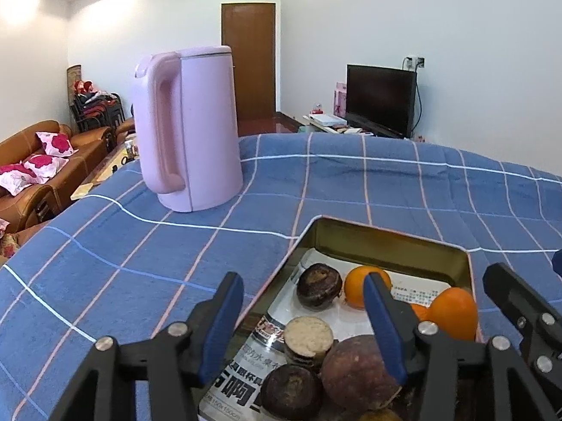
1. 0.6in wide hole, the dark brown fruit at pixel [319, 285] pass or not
nope
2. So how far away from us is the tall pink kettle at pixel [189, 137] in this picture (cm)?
29cm
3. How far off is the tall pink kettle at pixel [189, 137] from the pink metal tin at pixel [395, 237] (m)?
0.26m
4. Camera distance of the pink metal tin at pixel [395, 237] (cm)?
22cm
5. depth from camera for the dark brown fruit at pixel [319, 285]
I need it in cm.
20cm
